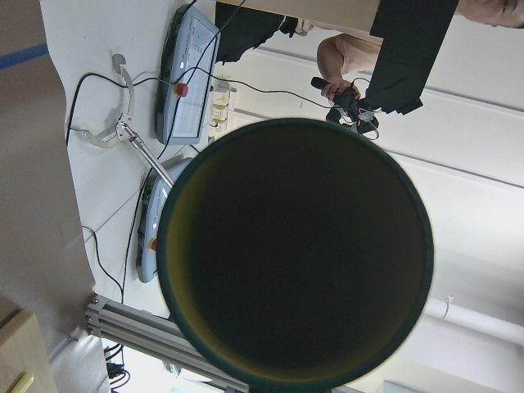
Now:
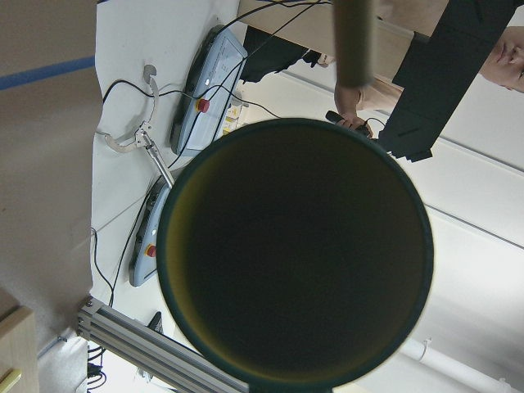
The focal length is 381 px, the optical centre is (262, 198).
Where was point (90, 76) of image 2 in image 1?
[45, 65]
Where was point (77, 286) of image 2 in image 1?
[78, 284]
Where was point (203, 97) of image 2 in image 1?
[180, 81]
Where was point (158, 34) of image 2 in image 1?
[120, 21]
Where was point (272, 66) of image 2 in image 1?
[249, 42]
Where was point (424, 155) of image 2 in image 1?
[414, 106]
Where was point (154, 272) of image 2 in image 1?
hidden
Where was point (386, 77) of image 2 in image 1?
[363, 30]
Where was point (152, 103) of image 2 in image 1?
[128, 94]
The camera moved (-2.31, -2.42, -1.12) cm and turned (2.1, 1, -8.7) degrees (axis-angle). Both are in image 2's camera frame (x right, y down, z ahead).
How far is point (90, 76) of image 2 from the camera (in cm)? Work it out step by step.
Match in image 1: (45, 65)
Lens distortion: small
With the camera's turn undone = (45, 65) rotated by (-2.1, -1, 8.7) degrees = (61, 48)
Disparity in x = 61 − 90 = -29 px
Pixels from centre = 61 − 262 = -201 px
Depth = (focal length × move right − pixels from centre × move ahead) ÷ disparity = (381 × (-2.31) − (-201) × (-1.12)) ÷ (-29) = (-880.11 − 225.12) ÷ (-29) = -1105.23 ÷ (-29) = 38.1 cm
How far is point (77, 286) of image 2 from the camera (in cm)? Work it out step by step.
Match in image 1: (78, 284)
Lens distortion: small
With the camera's turn undone = (78, 284) rotated by (-2.1, -1, 8.7) degrees = (56, 270)
Disparity in x = 56 − 77 = -21 px
Pixels from centre = 56 − 262 = -206 px
Depth = (focal length × move right − pixels from centre × move ahead) ÷ disparity = (381 × (-2.31) − (-206) × (-1.12)) ÷ (-21) = (-880.11 − 230.72) ÷ (-21) = -1110.83 ÷ (-21) = 52.9 cm
